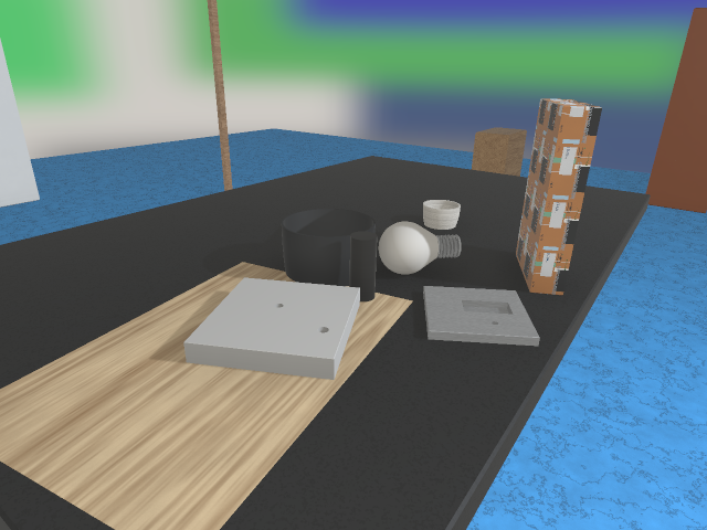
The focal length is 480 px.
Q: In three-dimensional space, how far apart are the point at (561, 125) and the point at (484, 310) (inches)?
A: 7.1 inches
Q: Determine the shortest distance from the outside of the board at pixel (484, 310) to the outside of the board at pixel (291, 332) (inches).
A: 2.4 inches
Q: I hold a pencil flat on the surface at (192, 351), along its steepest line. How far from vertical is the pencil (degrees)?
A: 0°
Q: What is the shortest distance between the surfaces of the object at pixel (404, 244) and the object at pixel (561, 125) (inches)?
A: 2.8 inches
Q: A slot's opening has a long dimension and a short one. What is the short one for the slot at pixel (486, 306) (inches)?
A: 0.9 inches
